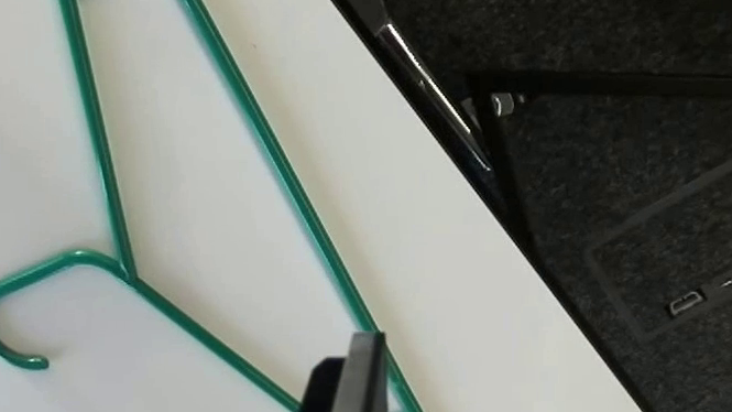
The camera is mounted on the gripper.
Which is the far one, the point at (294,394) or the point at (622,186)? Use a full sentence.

Of the point at (294,394) and the point at (622,186), the one with the larger depth is the point at (622,186).

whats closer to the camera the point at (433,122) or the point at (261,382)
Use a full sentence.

For the point at (433,122) versus the point at (261,382), closer to the camera is the point at (433,122).

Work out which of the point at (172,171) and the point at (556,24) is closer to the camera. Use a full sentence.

Of the point at (172,171) and the point at (556,24), nearest the camera position is the point at (172,171).

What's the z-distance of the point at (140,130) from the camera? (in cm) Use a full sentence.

Looking through the camera, the point at (140,130) is about 42.5 centimetres away.

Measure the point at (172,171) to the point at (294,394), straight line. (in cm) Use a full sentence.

The distance of the point at (172,171) from the point at (294,394) is about 15.6 centimetres.

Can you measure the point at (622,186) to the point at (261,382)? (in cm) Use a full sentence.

The point at (261,382) lies at a distance from the point at (622,186) of about 83.5 centimetres.

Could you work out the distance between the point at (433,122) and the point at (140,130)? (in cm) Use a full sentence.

The direct distance between the point at (433,122) and the point at (140,130) works out to 15.8 centimetres.

